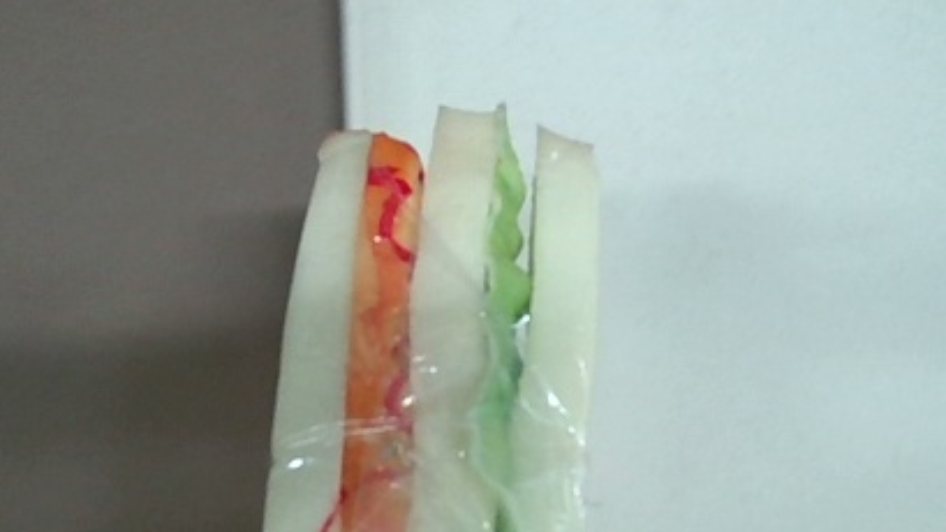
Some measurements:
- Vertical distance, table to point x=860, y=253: 0.000 m
